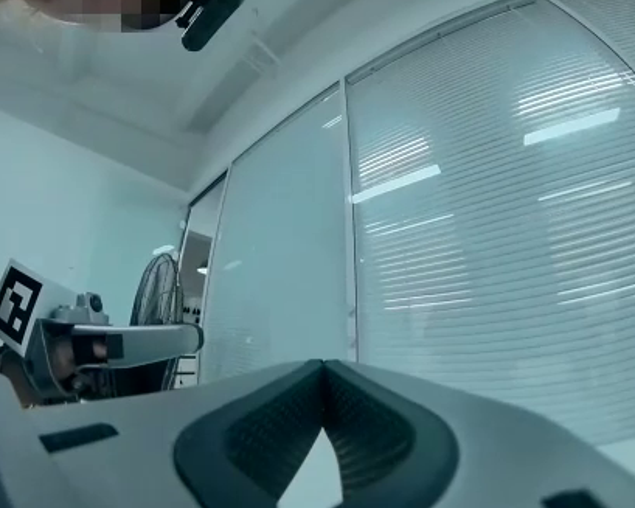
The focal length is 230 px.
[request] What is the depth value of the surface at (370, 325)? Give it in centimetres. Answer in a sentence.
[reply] The picture puts the surface at (370, 325) at a depth of 66.9 centimetres.
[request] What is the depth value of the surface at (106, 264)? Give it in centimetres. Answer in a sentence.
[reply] The picture puts the surface at (106, 264) at a depth of 153.2 centimetres.
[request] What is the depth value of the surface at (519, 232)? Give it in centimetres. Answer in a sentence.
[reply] The picture puts the surface at (519, 232) at a depth of 45.3 centimetres.
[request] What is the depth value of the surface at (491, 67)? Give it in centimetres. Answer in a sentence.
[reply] The picture puts the surface at (491, 67) at a depth of 55.2 centimetres.
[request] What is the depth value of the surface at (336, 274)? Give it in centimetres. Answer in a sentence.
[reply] The picture puts the surface at (336, 274) at a depth of 80.3 centimetres.
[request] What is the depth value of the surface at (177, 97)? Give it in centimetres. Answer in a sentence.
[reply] The picture puts the surface at (177, 97) at a depth of 189.4 centimetres.
